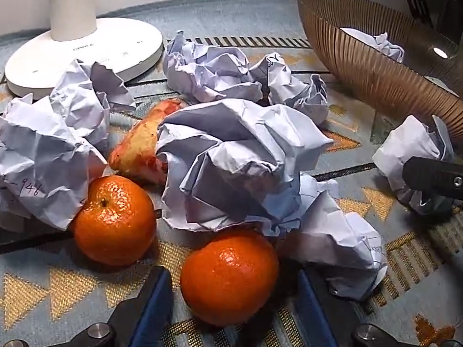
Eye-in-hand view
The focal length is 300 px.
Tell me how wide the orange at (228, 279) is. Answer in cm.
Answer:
3.7 centimetres
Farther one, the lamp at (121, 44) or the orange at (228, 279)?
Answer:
The lamp
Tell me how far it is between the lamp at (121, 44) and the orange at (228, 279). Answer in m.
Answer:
0.238 metres
